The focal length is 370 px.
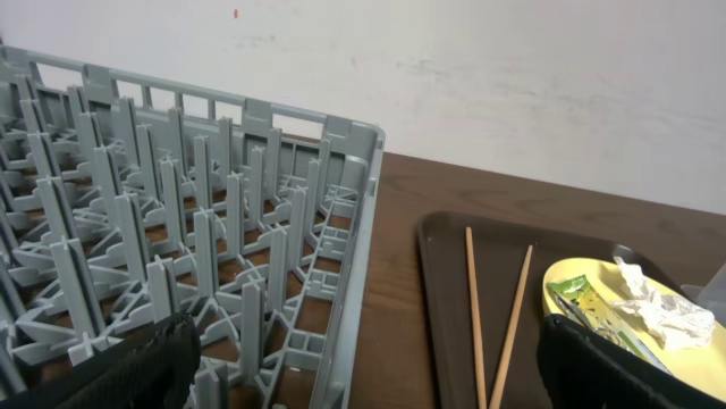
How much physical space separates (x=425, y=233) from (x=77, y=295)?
0.324 metres

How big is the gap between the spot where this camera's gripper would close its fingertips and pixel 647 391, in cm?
5.9

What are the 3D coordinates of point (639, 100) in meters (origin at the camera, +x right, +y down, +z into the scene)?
(0.422, -0.161, 0.563)

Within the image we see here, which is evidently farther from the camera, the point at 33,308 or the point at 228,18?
the point at 228,18

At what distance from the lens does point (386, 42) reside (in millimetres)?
534

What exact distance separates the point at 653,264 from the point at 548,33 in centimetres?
33.7

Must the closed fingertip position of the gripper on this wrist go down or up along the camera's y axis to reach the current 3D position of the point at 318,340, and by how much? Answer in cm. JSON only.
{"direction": "down", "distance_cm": 6.6}

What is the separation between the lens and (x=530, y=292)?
0.377 m

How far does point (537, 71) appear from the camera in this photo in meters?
0.546

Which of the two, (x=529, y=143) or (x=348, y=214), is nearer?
(x=348, y=214)

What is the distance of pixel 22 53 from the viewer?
0.422 m

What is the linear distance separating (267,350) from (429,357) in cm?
12.6

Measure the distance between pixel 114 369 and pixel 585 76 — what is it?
64.9 centimetres

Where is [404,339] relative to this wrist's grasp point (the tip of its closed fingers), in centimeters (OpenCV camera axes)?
(3.3, 7.7, 20.9)

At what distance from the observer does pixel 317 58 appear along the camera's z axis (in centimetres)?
54.9

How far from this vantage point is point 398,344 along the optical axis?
29.8cm

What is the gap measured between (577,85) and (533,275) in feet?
1.084

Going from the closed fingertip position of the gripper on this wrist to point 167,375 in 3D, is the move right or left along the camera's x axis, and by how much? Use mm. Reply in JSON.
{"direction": "left", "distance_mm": 47}

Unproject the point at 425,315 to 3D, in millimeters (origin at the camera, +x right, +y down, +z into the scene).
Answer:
(54, 99, 330)

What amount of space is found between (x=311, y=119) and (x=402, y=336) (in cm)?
25.5

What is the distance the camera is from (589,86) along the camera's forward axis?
1.822ft

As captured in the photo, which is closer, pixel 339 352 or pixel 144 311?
pixel 339 352

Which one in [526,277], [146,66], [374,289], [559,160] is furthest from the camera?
[559,160]

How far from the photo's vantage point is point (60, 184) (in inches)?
9.90

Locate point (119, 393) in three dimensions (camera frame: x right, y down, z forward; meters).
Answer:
(-0.049, 0.038, 0.073)

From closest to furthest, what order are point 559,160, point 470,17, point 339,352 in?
point 339,352 < point 470,17 < point 559,160

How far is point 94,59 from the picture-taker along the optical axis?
563 mm
